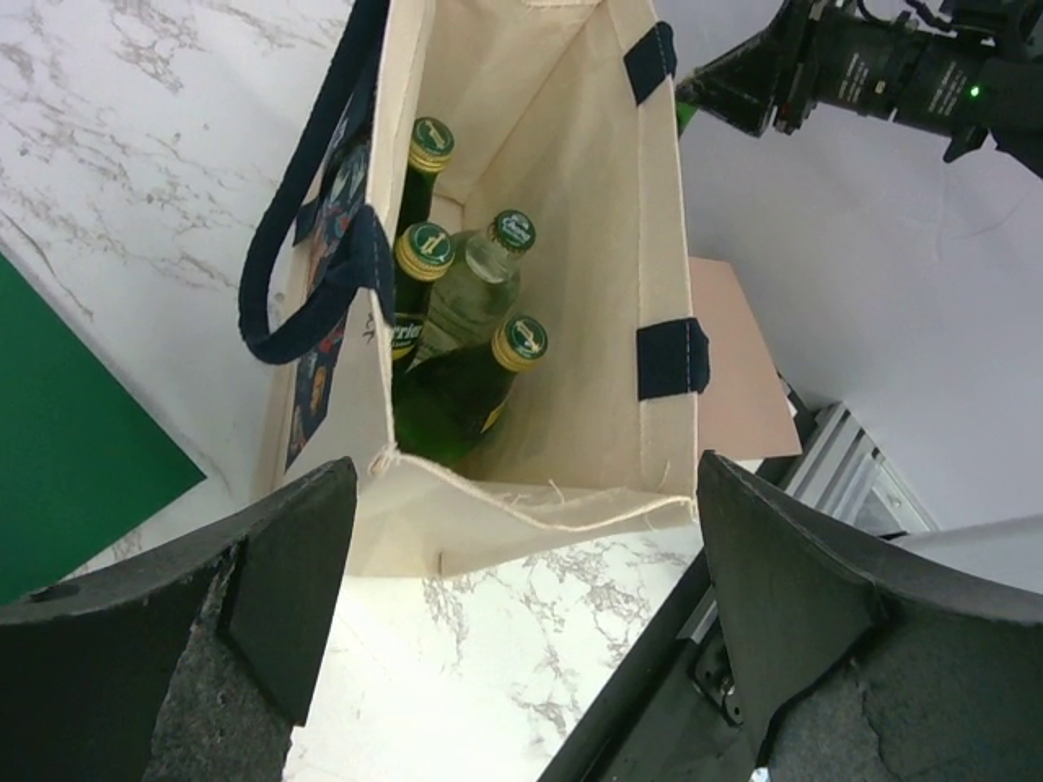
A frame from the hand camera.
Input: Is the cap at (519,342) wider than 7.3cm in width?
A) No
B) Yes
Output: A
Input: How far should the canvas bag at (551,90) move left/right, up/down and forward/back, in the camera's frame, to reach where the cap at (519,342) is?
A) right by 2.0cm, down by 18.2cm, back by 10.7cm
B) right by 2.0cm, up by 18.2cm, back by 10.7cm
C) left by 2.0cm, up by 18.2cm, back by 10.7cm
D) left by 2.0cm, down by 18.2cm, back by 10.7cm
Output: D
